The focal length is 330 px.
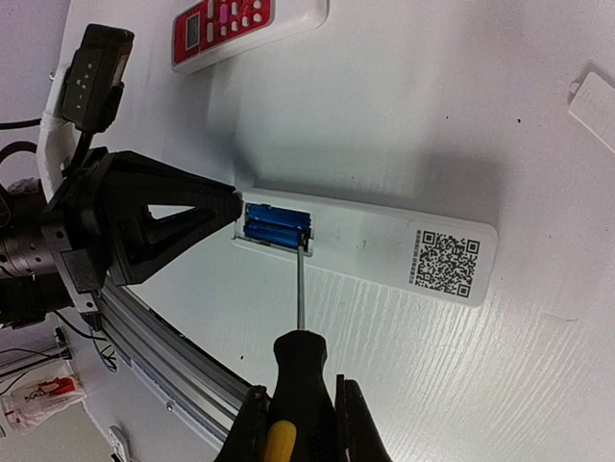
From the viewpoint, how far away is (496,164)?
131 millimetres

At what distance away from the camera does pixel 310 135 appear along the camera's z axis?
183 mm

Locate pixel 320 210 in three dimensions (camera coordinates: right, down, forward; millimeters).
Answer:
(10, -11, 165)

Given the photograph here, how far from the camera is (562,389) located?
12.2cm

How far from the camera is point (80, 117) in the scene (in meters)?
0.128

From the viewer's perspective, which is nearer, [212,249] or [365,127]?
[365,127]

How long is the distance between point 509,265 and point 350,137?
0.343ft

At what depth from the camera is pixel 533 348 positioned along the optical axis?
13.1 centimetres

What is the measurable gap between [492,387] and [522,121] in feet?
0.448

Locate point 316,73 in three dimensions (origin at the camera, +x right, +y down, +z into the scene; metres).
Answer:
(0.009, -0.090, 0.174)

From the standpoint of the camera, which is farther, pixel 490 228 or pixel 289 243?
pixel 289 243

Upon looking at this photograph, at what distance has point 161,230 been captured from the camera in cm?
18.7

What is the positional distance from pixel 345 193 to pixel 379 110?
0.159ft

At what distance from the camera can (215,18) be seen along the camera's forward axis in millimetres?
187

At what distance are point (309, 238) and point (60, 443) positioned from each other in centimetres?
96.8

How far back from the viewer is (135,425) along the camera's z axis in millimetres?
438

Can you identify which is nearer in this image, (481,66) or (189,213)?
(481,66)
